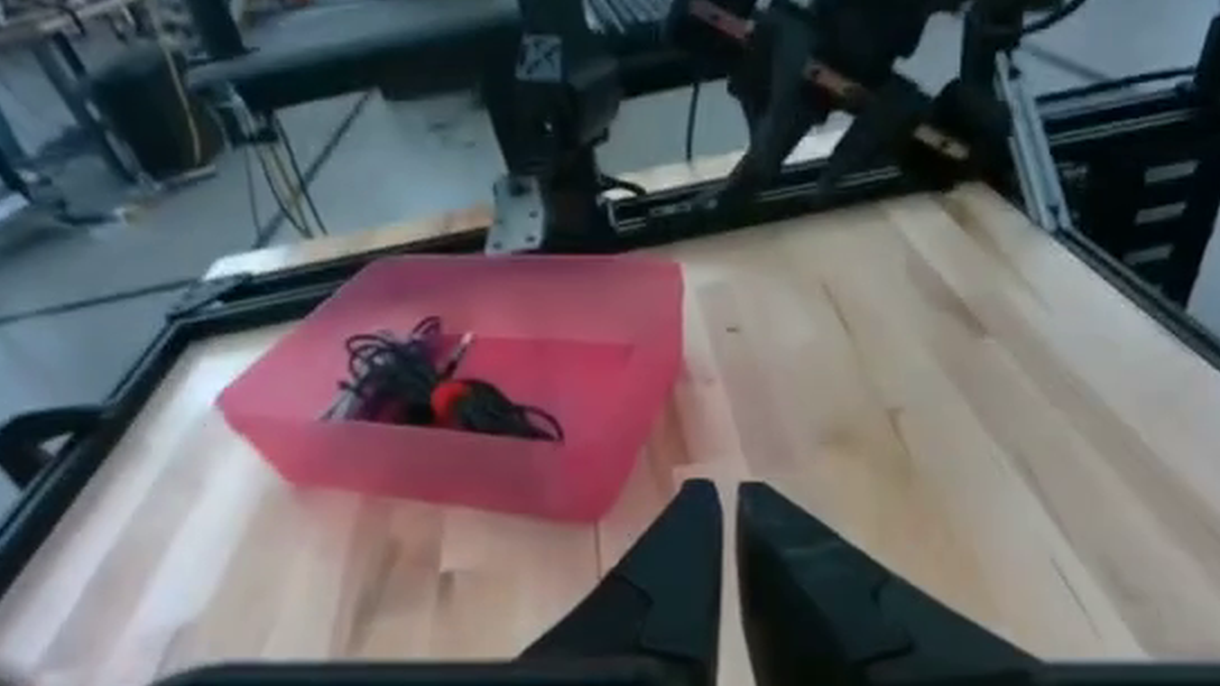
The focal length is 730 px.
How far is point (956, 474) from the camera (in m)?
0.38
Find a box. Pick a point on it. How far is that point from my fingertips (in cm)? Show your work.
Where the fingertips would meet: pixel (728, 514), depth ≈ 11.0 cm
Box: pixel (572, 319), depth ≈ 52.8 cm
Ahead = object depth − fingertip depth = 52.8 − 11.0 = 41.8 cm
Right of the fingertips ≈ -7.4 cm
Down from the fingertips ≈ -6.8 cm
Straight-line distance = √(ahead² + right² + down²) = √(41.8² + (-7.4)² + (-6.8)²) = 43.0 cm
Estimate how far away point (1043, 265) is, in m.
0.52
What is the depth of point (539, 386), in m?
0.51
